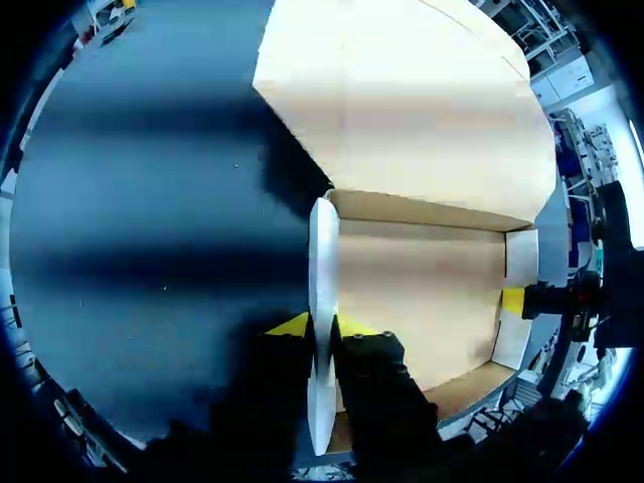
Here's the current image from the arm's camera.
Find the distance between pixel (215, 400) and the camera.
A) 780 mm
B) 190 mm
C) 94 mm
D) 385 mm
C)
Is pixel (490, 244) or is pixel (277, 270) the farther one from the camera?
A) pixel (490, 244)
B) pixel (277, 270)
A)
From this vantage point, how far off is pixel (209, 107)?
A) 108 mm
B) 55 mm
A)
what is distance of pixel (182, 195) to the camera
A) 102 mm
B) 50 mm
A)
